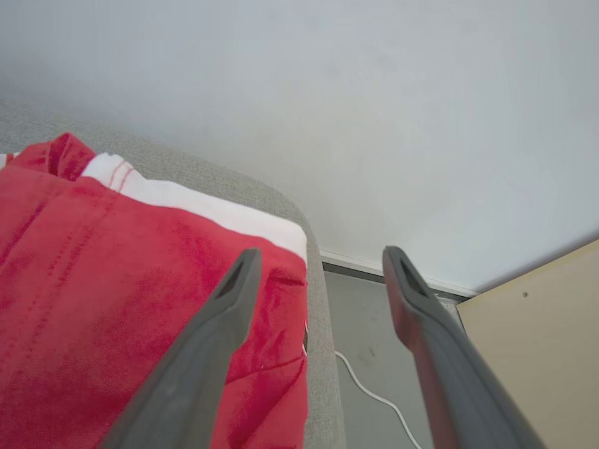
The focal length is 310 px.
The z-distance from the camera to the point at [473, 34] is 0.346 m.
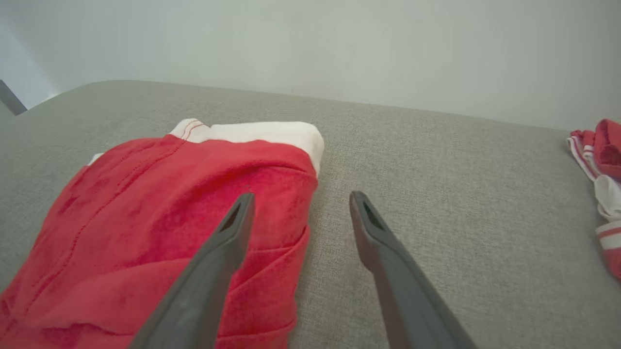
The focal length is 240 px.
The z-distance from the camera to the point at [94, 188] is 0.153 m.
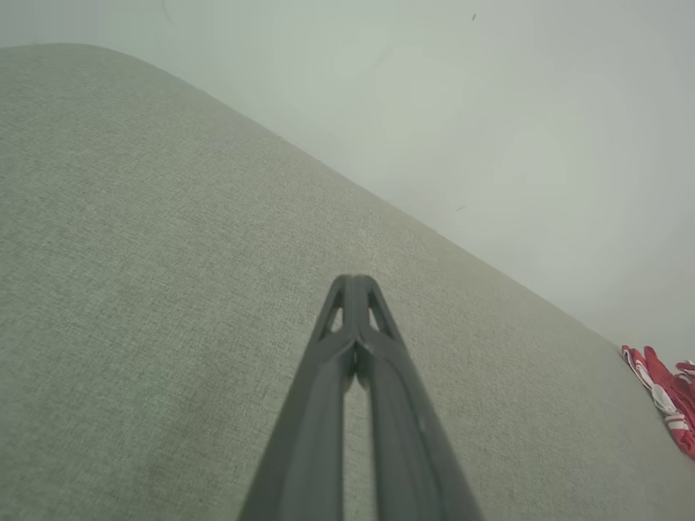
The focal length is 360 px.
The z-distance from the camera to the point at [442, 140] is 0.616 m.
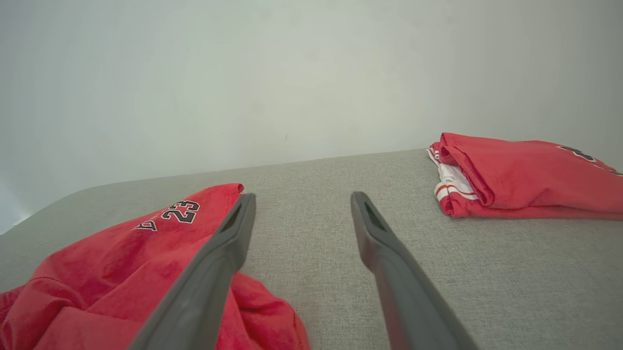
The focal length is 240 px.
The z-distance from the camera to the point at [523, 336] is 0.152 m.
